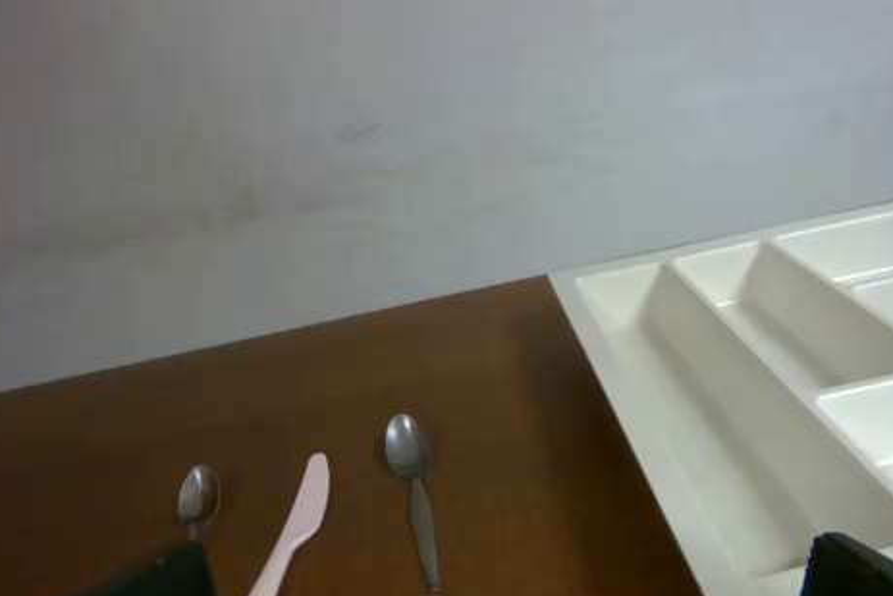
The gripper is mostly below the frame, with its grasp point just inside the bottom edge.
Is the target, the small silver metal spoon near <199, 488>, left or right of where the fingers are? left
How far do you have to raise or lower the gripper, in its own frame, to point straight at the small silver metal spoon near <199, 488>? down 185 millimetres
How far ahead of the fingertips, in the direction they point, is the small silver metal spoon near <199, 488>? 248 millimetres
